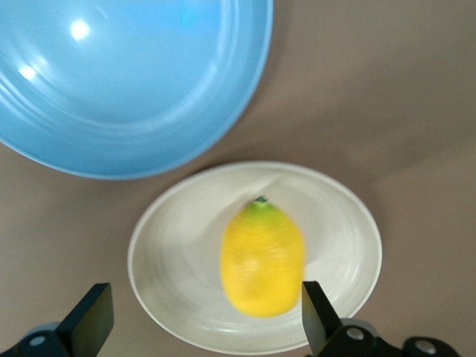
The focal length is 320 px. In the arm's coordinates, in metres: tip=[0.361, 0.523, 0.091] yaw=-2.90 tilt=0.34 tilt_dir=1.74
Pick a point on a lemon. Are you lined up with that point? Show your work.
Lemon: at (263, 245)
Where the gripper would land: (216, 203)
Error right in the image ≈ 0.033 m
Error up in the image ≈ -0.014 m
Image right, in the arm's axes = (cos(yaw), sin(yaw)) = (cos(-2.90), sin(-2.90)) = (-0.971, -0.239)
Image up, in the arm's axes = (-sin(yaw), cos(yaw)) = (0.239, -0.971)
Move = error right × image right + error up × image up = 0.033 × (-0.971, -0.239) + (-0.014) × (0.239, -0.971) = (-0.035, 0.006) m
New position = tip + move = (0.361, 0.523) + (-0.035, 0.006) = (0.326, 0.529) m
Distance to move = √((-0.035)² + 0.006²) = 0.036 m
Lined up (within 0.02 m)? 0.036 ≥ 0.02, so no
